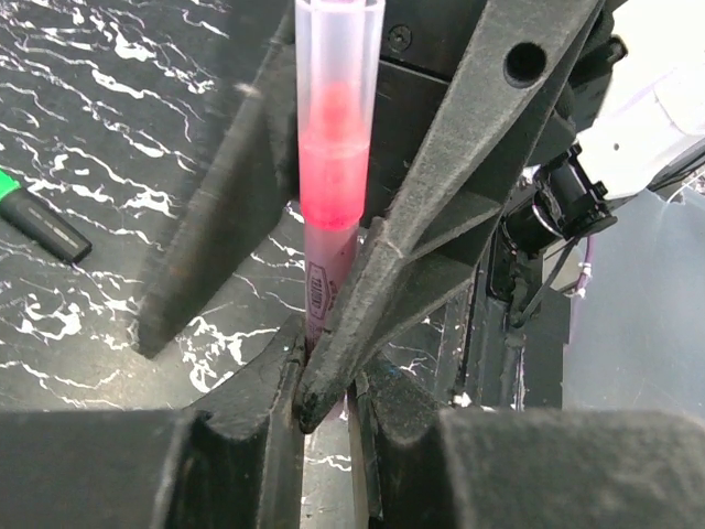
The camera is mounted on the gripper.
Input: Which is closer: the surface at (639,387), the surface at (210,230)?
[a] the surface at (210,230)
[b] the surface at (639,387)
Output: [a]
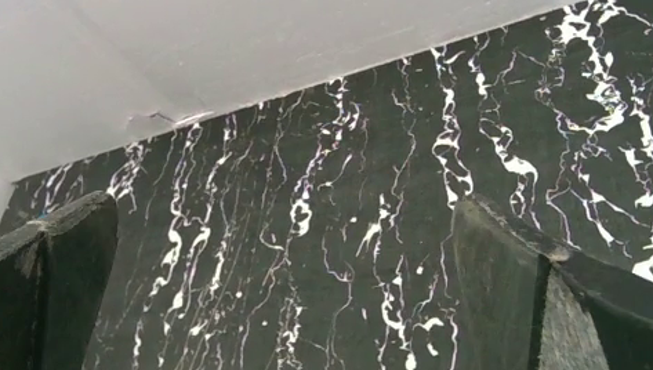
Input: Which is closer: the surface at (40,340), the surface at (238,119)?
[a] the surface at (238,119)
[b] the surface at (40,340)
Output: [b]
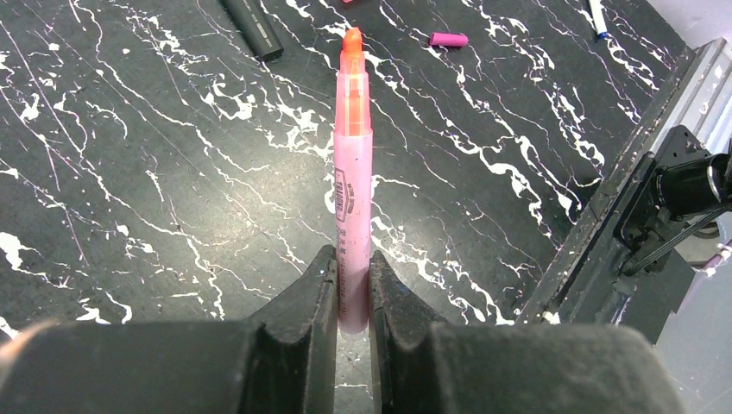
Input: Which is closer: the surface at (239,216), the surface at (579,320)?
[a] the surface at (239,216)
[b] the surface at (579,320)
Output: [a]
